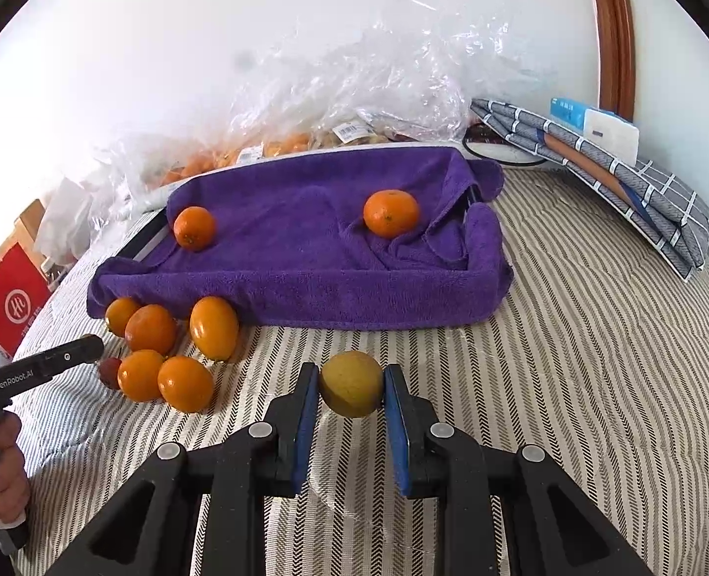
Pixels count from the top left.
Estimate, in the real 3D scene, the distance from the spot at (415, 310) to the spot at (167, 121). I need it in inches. 23.7in
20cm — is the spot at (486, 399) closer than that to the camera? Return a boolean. True
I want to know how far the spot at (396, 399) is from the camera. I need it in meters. 0.093m
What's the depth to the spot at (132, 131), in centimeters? 45.9cm
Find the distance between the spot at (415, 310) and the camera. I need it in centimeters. 15.6cm
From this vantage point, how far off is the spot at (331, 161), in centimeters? 31.3cm
